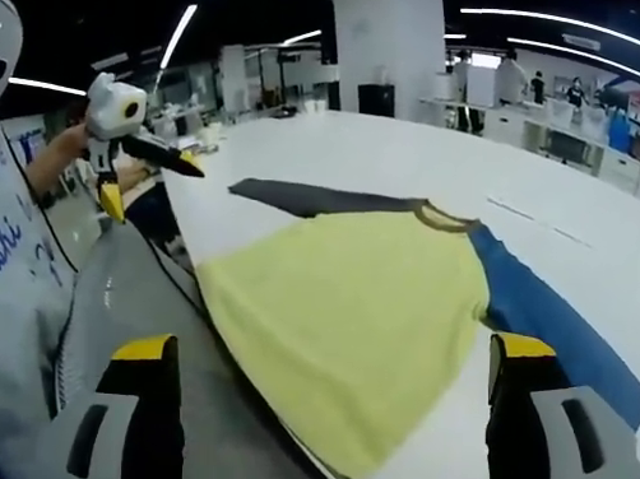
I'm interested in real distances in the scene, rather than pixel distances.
Prompt: Straight-line distance, the spot at x=357, y=284 to the spot at x=205, y=282?
Response: 0.23 m

Prompt: Need depth of the spot at x=371, y=73 from the camera.
Response: 2.72 m

Prompt: Estimate depth: the spot at x=435, y=79.
Response: 2.23 m

